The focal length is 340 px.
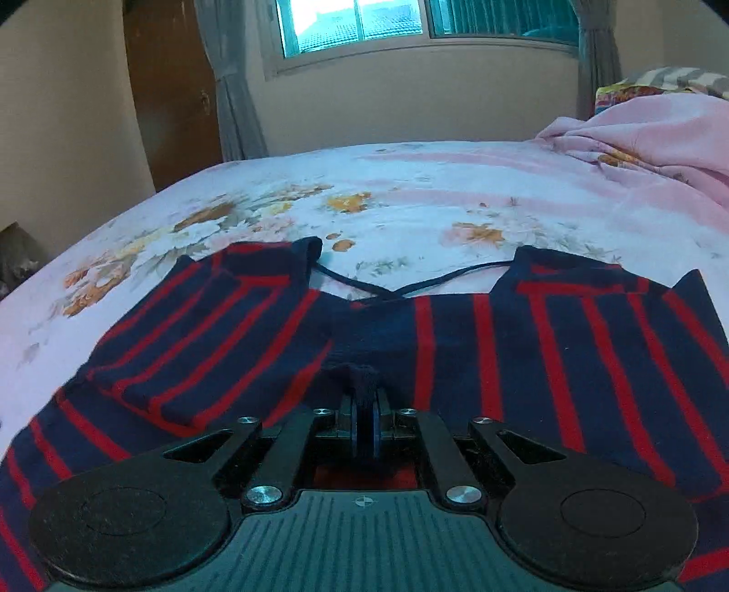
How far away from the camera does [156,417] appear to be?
0.525 ft

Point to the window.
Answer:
(359,22)

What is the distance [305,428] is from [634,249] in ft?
1.044

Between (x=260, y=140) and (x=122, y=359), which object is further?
(x=260, y=140)

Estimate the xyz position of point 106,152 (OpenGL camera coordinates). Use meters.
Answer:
(-1.797, 1.139, -1.655)

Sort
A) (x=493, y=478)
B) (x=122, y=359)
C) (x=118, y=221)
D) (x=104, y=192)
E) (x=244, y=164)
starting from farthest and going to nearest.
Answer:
(x=104, y=192) → (x=244, y=164) → (x=118, y=221) → (x=122, y=359) → (x=493, y=478)

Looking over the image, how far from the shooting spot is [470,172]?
0.486 metres

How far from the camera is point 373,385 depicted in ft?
0.432

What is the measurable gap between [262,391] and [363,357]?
57 mm

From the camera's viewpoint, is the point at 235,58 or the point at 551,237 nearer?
the point at 551,237

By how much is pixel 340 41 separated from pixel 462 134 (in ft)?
2.747

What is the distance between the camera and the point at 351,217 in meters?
0.375

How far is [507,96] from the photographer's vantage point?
1.226 metres

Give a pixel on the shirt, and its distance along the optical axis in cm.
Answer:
(455,345), 16.8 cm

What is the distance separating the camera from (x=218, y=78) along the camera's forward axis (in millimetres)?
1377

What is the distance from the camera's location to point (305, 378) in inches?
6.79

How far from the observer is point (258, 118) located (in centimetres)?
161.7

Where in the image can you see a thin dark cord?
[427,284]

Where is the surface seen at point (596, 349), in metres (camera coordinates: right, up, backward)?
(0.123, -0.018, -0.149)

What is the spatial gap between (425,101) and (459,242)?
146.0cm
